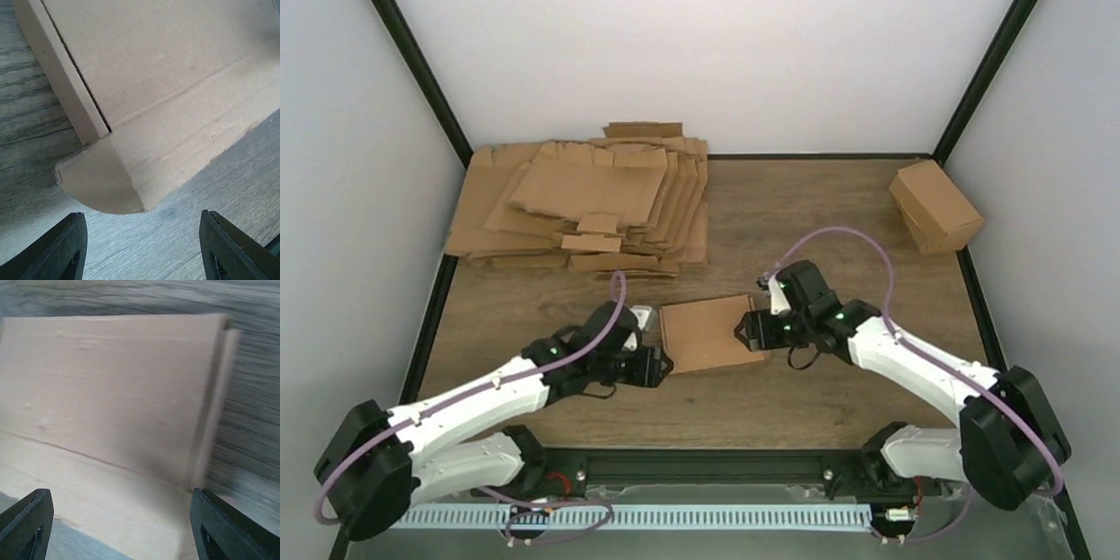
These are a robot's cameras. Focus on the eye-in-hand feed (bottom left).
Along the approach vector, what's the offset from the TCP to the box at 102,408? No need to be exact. 6 cm
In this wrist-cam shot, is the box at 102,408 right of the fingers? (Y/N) N
